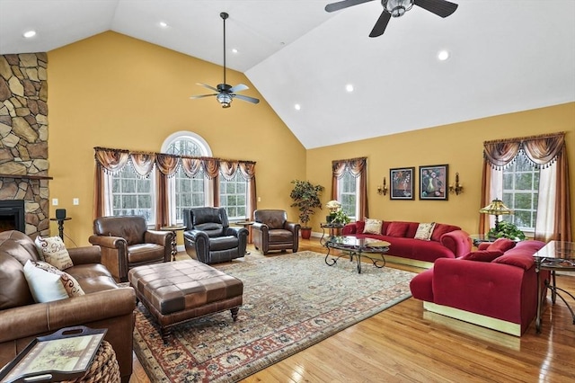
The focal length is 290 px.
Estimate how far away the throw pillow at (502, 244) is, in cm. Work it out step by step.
Edges: (486, 249), (515, 243)
Real span ~ 35.5 cm
Apparent span = sqrt((515 - 486)**2 + (249 - 243)**2) = 30 px
Depth = focal length * real span / apparent span = 290 * 35.5 / 30 = 343.2 cm
